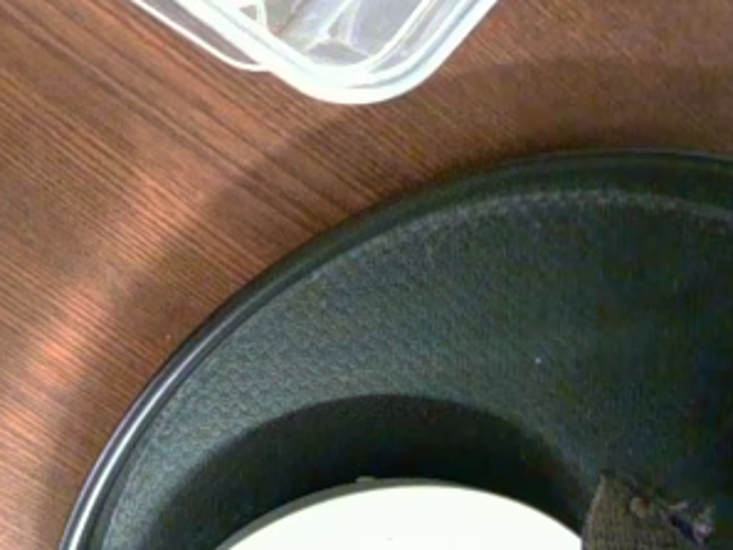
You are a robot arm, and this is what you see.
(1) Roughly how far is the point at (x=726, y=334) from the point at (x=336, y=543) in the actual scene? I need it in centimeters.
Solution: 15.5 cm.
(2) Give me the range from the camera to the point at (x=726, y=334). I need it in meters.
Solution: 0.311 m.
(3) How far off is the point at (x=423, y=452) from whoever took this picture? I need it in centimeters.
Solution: 29.2 cm.
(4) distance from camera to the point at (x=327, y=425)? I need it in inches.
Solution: 11.0 in.
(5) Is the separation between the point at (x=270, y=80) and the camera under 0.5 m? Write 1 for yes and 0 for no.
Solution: 1
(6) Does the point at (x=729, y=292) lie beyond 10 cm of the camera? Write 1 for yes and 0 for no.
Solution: 1
